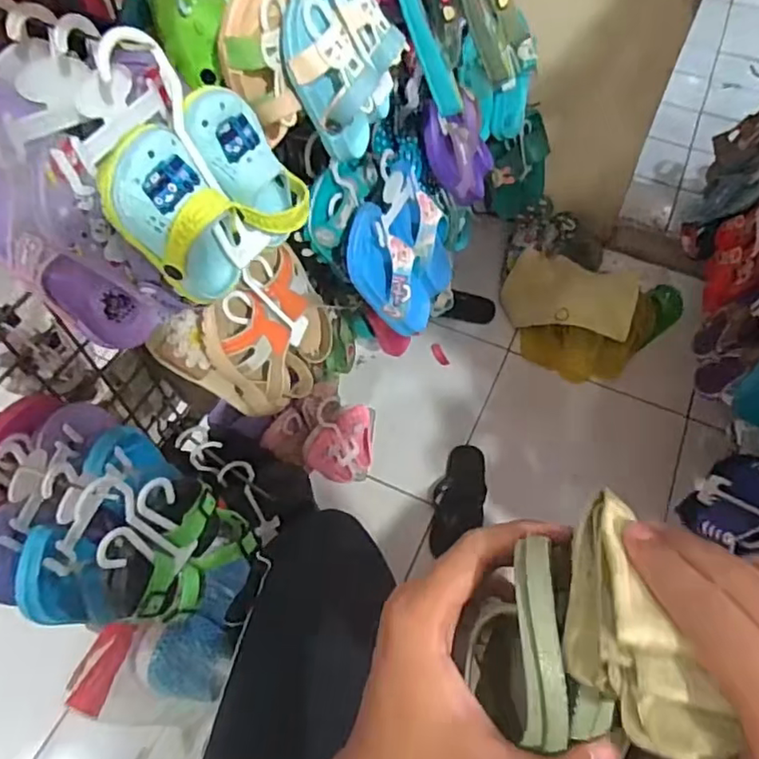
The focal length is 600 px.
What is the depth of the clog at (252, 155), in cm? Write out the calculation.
Edges: (194, 90), (294, 233)
True size: about 12.1 cm
Apparent size = sqrt((294 - 194)^2 + (233 - 90)^2) = 174 px
Distance from the camera = focal length * true size / apparent size = 600 * 12.1 / 174 = 41.7 cm
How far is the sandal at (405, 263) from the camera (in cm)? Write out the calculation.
Edges: (418, 189), (418, 334)
True size: about 18.2 cm
Apparent size = 334 - 189 = 145 px
Distance from the camera = focal length * true size / apparent size = 600 * 18.2 / 145 = 75.3 cm
